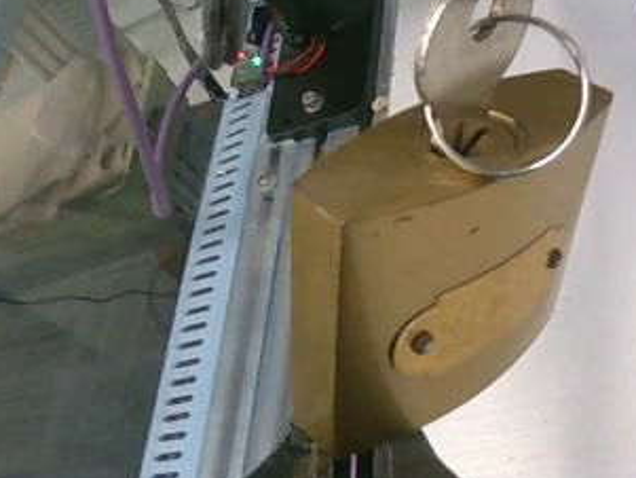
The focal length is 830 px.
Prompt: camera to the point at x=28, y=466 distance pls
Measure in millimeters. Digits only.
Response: 553

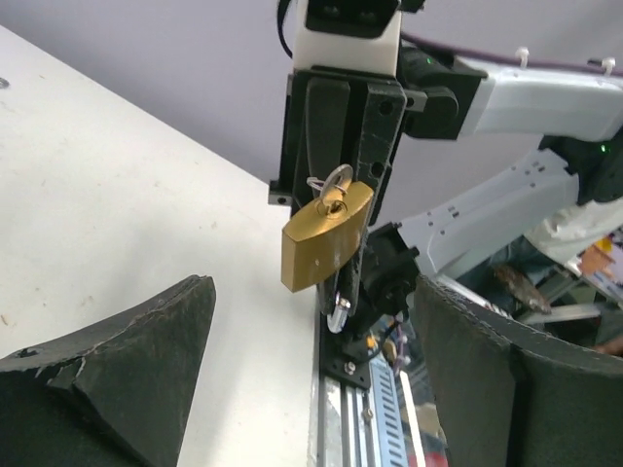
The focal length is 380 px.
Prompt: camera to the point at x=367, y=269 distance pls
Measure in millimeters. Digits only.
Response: 448

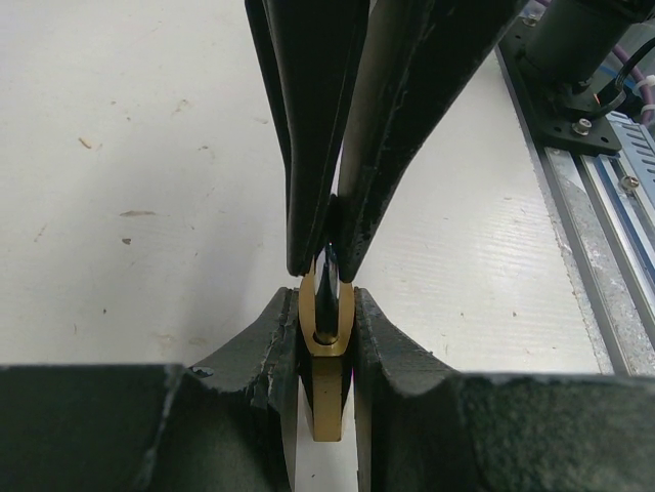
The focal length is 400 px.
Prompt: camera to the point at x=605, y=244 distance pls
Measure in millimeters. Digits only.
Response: 248

